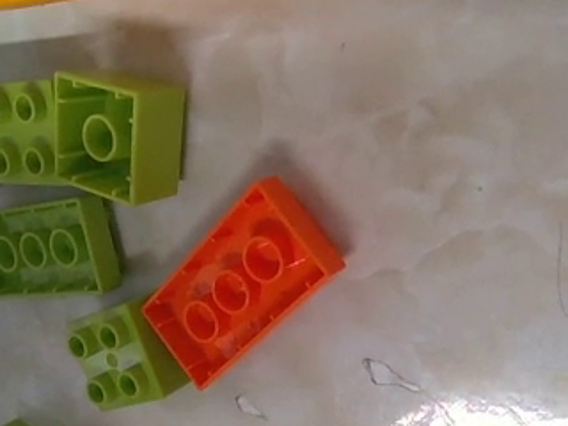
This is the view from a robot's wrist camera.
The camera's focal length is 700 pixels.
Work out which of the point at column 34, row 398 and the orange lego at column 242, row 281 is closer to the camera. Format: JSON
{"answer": "orange lego at column 242, row 281"}
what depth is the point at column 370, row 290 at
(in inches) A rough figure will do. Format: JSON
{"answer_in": 7}
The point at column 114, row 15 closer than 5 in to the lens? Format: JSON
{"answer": false}
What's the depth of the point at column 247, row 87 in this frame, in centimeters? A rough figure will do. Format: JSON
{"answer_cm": 20}
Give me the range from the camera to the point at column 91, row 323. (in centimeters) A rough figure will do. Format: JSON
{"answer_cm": 22}
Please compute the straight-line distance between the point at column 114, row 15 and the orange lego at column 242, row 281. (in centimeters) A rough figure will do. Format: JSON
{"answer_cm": 9}
